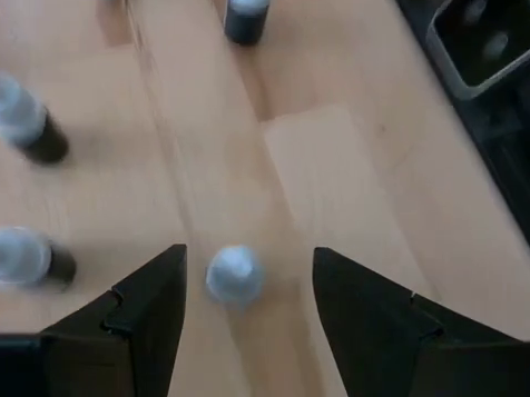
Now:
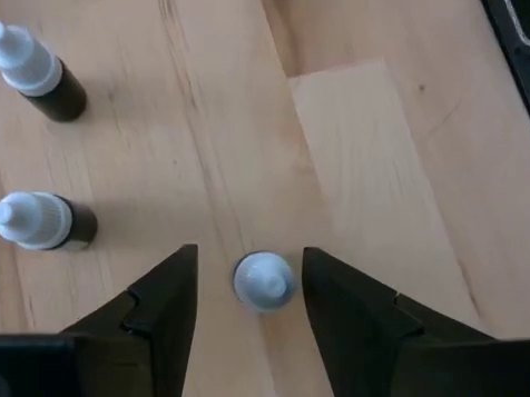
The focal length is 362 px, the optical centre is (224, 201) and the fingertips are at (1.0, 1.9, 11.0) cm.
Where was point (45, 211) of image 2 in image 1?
[25, 246]
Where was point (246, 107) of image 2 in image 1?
[221, 149]
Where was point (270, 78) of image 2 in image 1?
[242, 123]
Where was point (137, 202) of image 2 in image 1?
[116, 244]
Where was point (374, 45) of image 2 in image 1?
[336, 93]
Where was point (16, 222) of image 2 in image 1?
out of view
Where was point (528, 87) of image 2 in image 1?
[474, 127]
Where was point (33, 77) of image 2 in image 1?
[19, 121]
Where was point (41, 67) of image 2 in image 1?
[27, 112]
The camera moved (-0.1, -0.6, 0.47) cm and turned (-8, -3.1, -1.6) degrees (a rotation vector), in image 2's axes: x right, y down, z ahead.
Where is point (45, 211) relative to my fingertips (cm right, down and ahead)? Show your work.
Match in image 1: (25, 246)
Lens distortion: small
Corrected for the turn = (25, 246) rotated by (8, 3.1, 1.6) degrees = (51, 190)
Shift in y = 190 - 211 = -21 px
Pixels from centre = 190 - 201 = -11 px
Depth = (focal length * move down - pixels from centre * move ahead) / shift = (362 * (-0.6) - (-11) * 0.47) / (-21) = (-217.2 - (-5.17)) / (-21) = -212.03 / (-21) = 10.1 cm
Right of the camera = (x - centre x) * depth / focal length = (45 - 224) * 10.1 / 362 = -5.0 cm
Down from the camera = (y - centre y) * depth / focal length = (211 - 201) * 10.1 / 362 = 0.3 cm
From the fingertips = (right, down, depth) - fingertips = (-5.0, 0.3, 10.1) - (1.0, 1.9, 11.0) = (-6.0, -1.6, -0.9) cm
Would the fingertips close on that exact spot? no
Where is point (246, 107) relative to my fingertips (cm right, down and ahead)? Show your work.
Match in image 1: (221, 149)
Lens distortion: small
Corrected for the turn = (221, 149) rotated by (8, 3.1, 1.6) degrees = (243, 96)
Shift in y = 96 - 107 = -11 px
Pixels from centre = 96 - 201 = -105 px
Depth = (focal length * move down - pixels from centre * move ahead) / shift = (362 * (-0.6) - (-105) * 0.47) / (-11) = (-217.2 - (-49.35)) / (-11) = -167.85 / (-11) = 15.3 cm
Right of the camera = (x - centre x) * depth / focal length = (246 - 224) * 15.3 / 362 = 0.9 cm
Down from the camera = (y - centre y) * depth / focal length = (107 - 201) * 15.3 / 362 = -4.0 cm
From the fingertips = (right, down, depth) - fingertips = (0.9, -4.0, 15.3) - (1.0, 1.9, 11.0) = (-0.1, -5.9, 4.3) cm
Would the fingertips close on that exact spot? no
